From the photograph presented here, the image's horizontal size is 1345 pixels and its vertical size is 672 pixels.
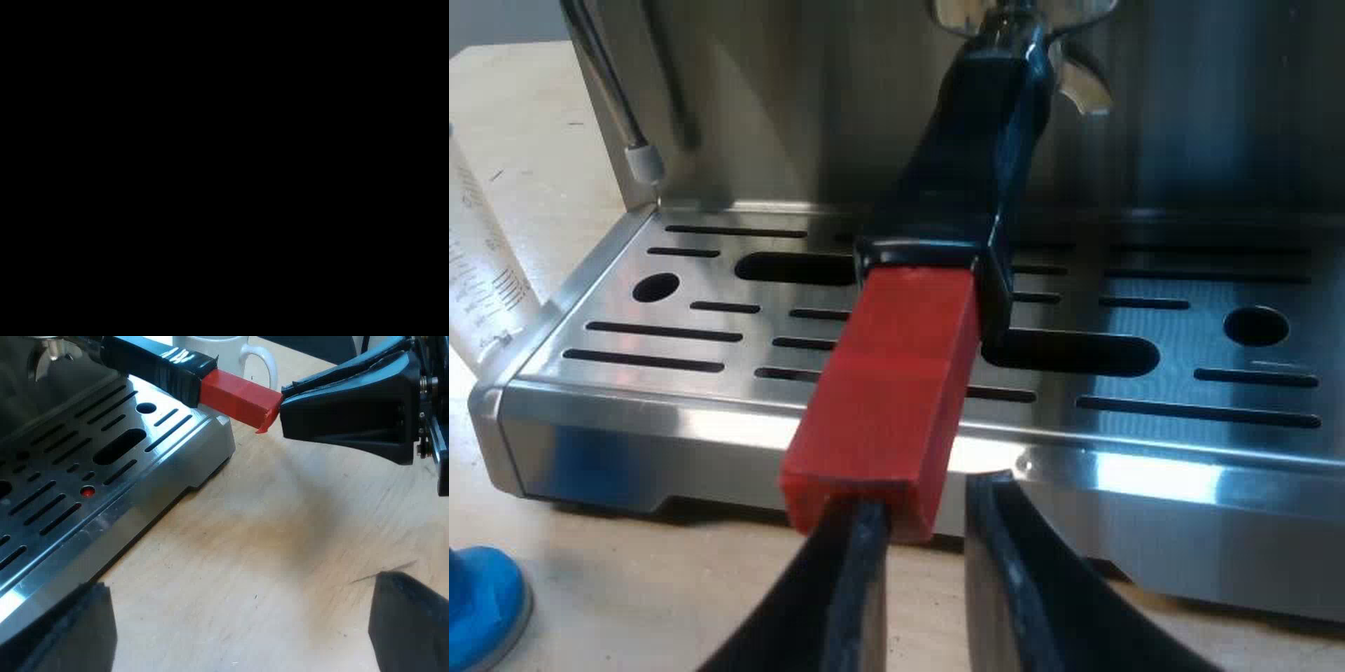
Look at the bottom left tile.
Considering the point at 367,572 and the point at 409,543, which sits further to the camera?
the point at 409,543

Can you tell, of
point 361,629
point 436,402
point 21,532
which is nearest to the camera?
point 436,402

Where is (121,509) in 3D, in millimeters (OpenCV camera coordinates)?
(-81, -4, 317)

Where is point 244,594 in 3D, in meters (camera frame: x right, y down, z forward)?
(0.011, 0.064, 0.338)

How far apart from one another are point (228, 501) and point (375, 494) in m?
0.149

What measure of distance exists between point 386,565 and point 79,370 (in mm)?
323

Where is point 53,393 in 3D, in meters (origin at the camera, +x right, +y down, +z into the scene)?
(-0.154, -0.106, 0.374)

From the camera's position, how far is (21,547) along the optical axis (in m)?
0.283

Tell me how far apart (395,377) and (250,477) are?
24.2 centimetres

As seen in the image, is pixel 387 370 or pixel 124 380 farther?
pixel 124 380

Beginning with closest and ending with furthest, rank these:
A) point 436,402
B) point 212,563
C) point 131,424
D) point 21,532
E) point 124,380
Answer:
point 436,402 < point 21,532 < point 212,563 < point 131,424 < point 124,380

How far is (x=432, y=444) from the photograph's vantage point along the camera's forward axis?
0.665 feet

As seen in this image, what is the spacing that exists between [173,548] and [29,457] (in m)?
0.135

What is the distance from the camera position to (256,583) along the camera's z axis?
0.346 m

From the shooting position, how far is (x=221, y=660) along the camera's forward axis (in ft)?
0.985

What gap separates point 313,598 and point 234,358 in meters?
0.259

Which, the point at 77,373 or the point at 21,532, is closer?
the point at 21,532

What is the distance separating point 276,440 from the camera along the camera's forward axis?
1.566 feet

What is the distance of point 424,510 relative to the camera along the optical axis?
1.378ft

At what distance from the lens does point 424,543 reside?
15.37 inches

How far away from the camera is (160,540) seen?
14.44 inches

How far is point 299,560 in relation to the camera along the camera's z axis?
0.366 m

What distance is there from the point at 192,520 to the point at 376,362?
21.1cm
